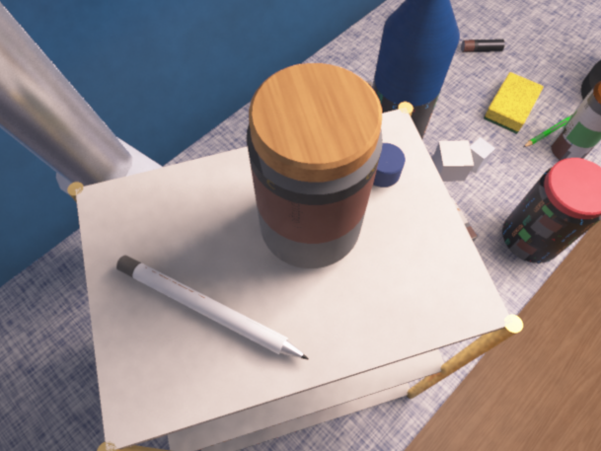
<question>How far back from the lens is pixel column 348, row 408?</question>
<answer>approximately 0.602 meters</answer>
<question>How far back from the lens is the jar @ column 559, row 209?</question>
<answer>approximately 0.580 meters</answer>
<question>How far back from the lens is the battery @ column 483, row 45?</question>
<answer>approximately 0.856 meters</answer>
<question>How far back from the lens is pixel column 353, row 3?</question>
<answer>approximately 1.178 meters</answer>
